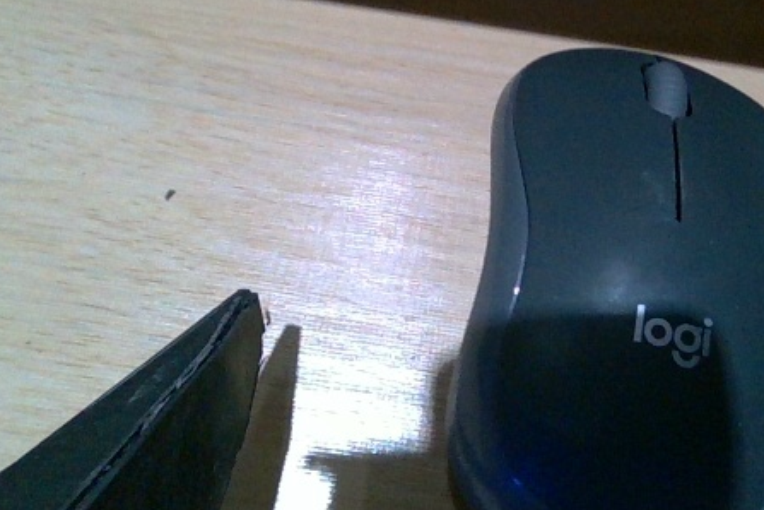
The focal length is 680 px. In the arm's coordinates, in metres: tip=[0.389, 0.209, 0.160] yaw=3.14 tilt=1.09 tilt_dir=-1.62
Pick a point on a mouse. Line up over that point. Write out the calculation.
Mouse: pixel (631, 312)
Spot straight below the gripper: (530, 318)
Offset right in the picture ≈ 0.014 m
Offset up in the picture ≈ 0.000 m
Picture right, in the arm's axes = (cos(yaw), sin(yaw)) = (cos(3.14), sin(3.14)) = (-1.000, 0.002)
Picture up, in the arm's axes = (-sin(yaw), cos(yaw)) = (-0.002, -1.000)
Move = offset right · picture right + offset up · picture up = 0.014 · (-1.000, 0.002) + 0.000 · (-0.002, -1.000) = (-0.014, 0.000) m
New position = tip + move = (0.389, 0.209) + (-0.014, 0.000) = (0.375, 0.209) m
Distance to move = √((-0.014)² + 0.000²) = 0.014 m
Lined up to begin with (within 0.02 m)? 0.014 < 0.02, so yes
